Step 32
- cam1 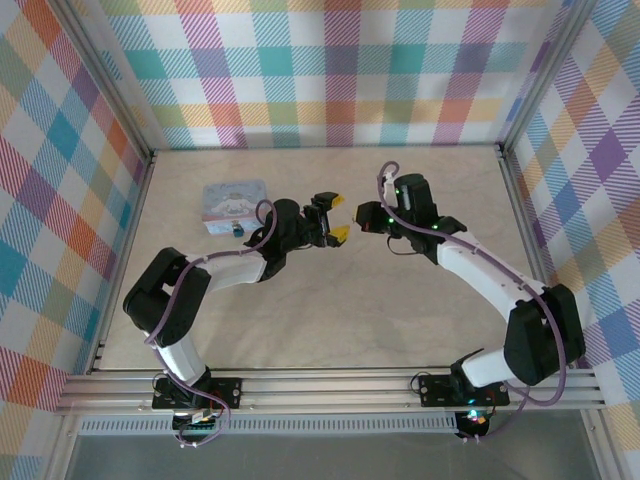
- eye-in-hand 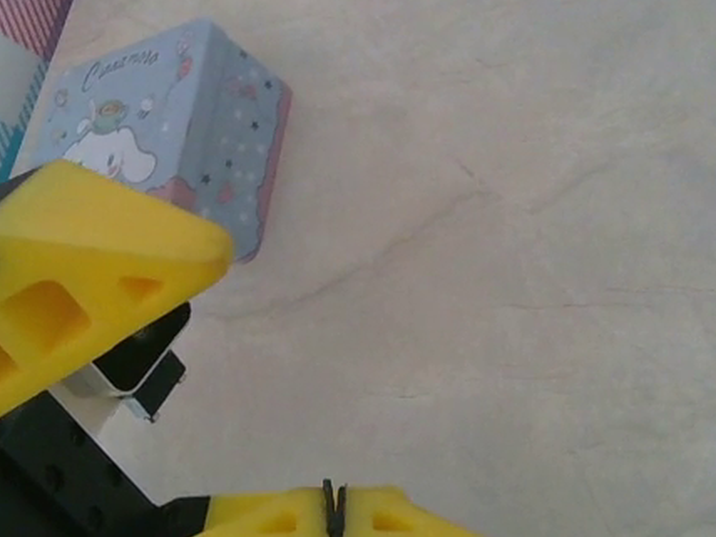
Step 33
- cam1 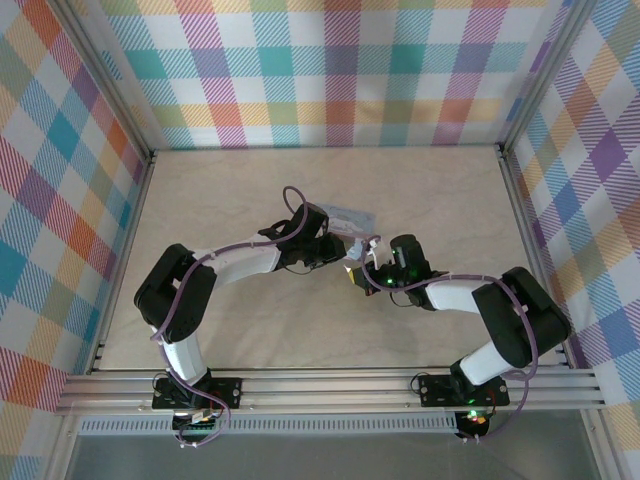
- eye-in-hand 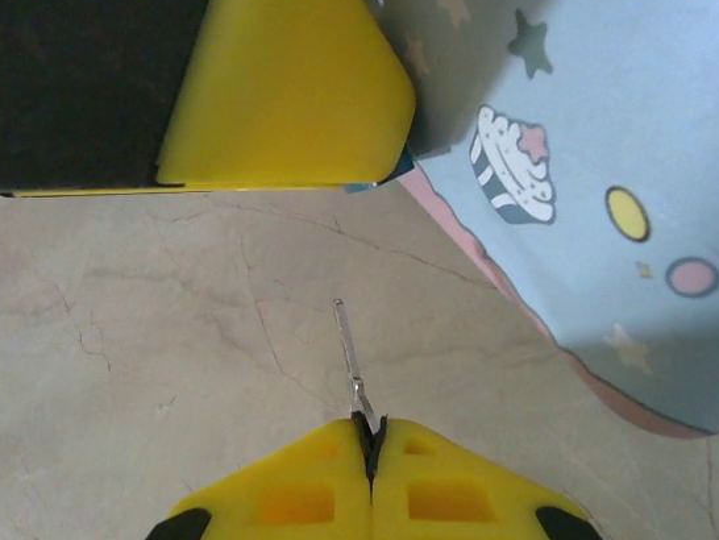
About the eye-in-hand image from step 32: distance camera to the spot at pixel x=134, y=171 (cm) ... 37.1
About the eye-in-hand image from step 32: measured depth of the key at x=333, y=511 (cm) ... 8.1
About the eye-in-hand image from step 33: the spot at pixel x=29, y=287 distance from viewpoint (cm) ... 26.9
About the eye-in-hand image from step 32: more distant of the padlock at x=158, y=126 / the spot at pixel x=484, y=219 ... padlock at x=158, y=126
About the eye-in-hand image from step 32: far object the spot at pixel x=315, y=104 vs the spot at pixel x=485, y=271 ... spot at pixel x=315, y=104
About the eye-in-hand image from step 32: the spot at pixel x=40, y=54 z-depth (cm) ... 72.6
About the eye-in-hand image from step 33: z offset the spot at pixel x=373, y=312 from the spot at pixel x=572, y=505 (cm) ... 9.7
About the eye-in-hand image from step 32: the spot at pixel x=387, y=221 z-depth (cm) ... 35.2
